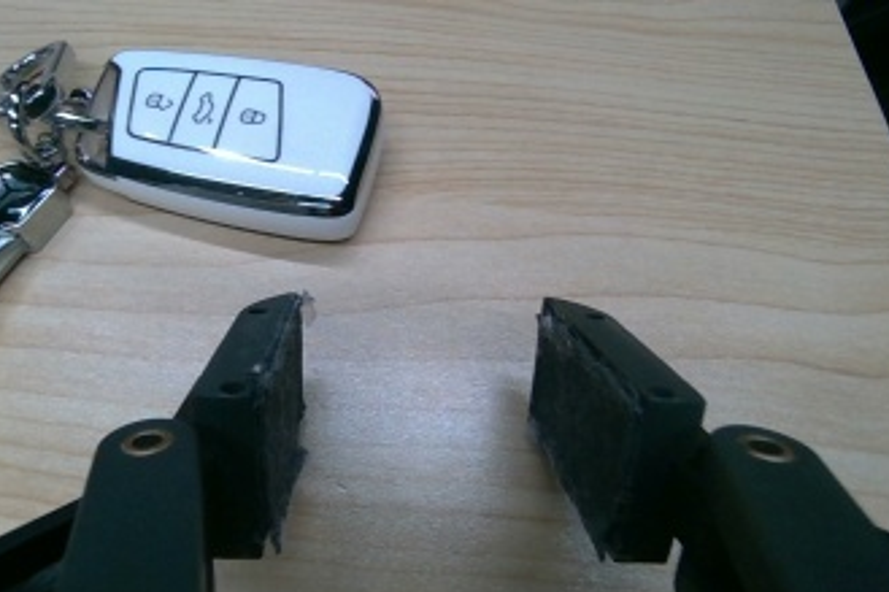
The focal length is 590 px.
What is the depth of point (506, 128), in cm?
14.8
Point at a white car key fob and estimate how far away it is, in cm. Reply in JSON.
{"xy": [236, 141], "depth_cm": 12.2}
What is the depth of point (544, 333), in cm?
9.2
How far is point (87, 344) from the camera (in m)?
0.116
